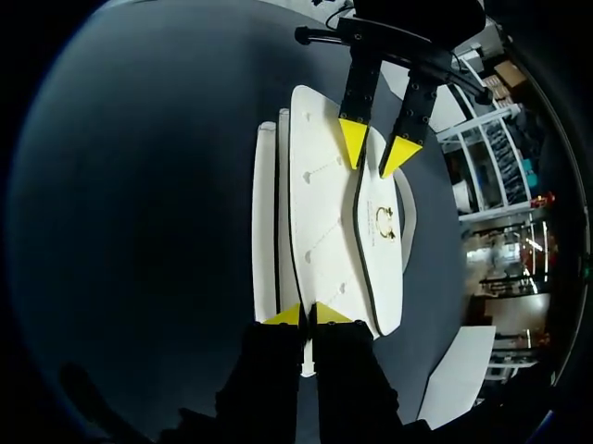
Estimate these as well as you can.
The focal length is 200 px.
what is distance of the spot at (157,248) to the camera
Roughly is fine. Approx. 10 cm.
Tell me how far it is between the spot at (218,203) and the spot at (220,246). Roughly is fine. Approx. 3 cm.
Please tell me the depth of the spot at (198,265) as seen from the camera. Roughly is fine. Approx. 12 cm.
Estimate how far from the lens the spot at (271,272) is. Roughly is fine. Approx. 14 cm.
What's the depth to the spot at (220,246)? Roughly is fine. Approx. 13 cm.
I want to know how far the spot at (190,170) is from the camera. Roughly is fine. Approx. 12 cm.
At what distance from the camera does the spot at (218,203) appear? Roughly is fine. Approx. 13 cm.
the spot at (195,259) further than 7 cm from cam Yes.
